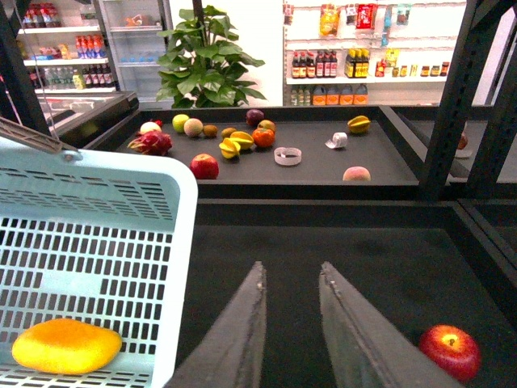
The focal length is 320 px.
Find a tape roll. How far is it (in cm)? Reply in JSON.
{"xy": [286, 157], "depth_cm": 112.9}
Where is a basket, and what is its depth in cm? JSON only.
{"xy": [98, 225], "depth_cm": 48.9}
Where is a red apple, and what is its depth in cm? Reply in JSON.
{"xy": [446, 343], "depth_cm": 47.5}
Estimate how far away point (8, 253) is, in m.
0.484
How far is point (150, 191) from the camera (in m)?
0.363
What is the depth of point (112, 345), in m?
0.412
